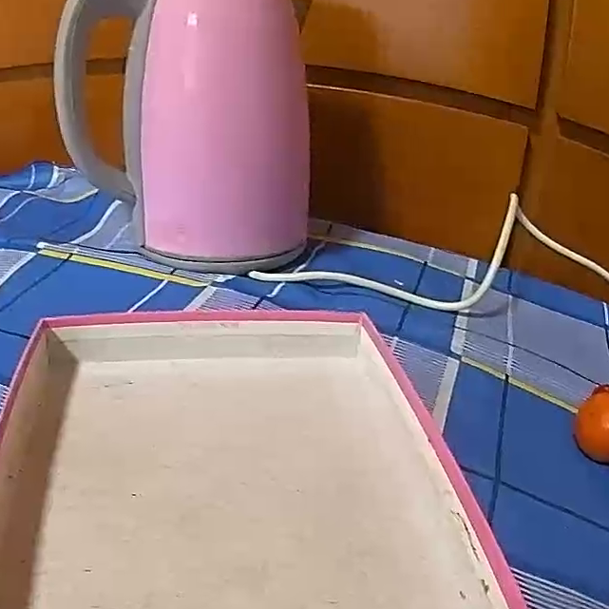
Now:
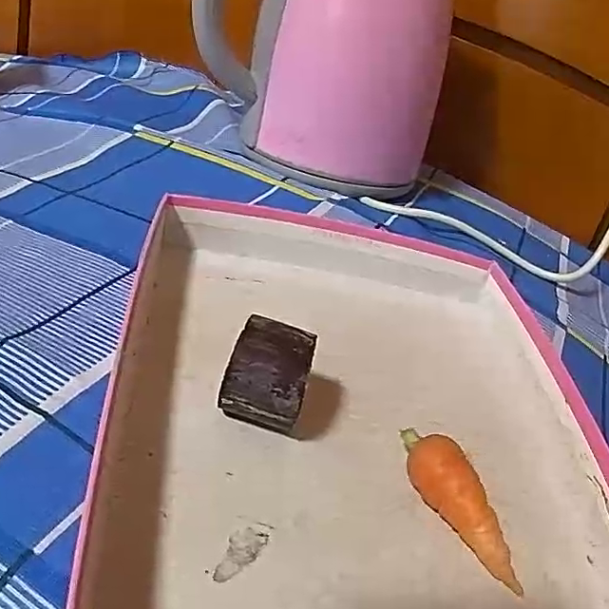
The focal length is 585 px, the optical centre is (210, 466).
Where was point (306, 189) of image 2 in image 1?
[193, 277]
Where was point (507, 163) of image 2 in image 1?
[403, 199]
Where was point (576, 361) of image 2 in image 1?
[470, 390]
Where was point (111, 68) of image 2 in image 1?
[27, 181]
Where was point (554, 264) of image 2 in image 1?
[455, 292]
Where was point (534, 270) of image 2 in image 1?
[432, 304]
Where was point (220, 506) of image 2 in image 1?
[79, 599]
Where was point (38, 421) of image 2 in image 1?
out of view
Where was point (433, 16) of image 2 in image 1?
[283, 82]
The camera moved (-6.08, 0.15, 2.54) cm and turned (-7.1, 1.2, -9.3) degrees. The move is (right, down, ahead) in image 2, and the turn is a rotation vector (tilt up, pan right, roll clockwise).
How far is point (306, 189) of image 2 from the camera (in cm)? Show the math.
Match in image 1: (193, 277)
Lens distortion: too large to triangulate
Depth ≈ 36.8 cm
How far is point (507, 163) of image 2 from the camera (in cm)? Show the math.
Match in image 1: (403, 199)
Lens distortion: too large to triangulate
Depth ≈ 44.9 cm
